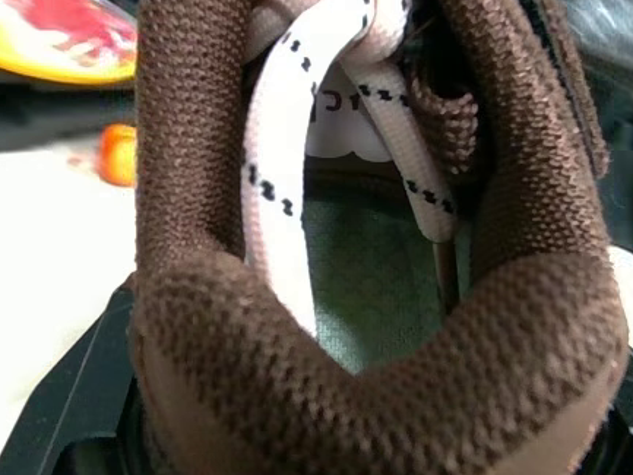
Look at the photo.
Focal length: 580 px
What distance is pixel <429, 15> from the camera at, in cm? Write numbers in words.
six centimetres
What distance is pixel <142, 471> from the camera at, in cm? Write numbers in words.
six centimetres
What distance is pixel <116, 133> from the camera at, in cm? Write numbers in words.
forty-three centimetres
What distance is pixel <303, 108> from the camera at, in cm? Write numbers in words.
six centimetres
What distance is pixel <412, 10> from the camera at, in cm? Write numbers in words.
six centimetres
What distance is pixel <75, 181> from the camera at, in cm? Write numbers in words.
forty-two centimetres
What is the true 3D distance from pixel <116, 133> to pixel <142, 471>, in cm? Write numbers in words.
forty centimetres
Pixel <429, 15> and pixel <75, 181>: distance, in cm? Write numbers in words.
forty centimetres
